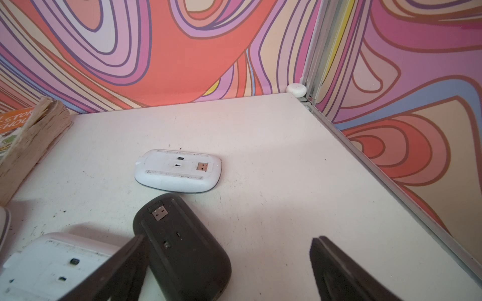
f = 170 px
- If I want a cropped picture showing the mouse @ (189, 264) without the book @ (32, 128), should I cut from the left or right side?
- left
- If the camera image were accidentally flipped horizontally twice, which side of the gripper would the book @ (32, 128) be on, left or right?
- left
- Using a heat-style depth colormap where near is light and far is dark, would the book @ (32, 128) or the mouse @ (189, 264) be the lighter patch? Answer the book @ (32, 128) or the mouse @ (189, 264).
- the mouse
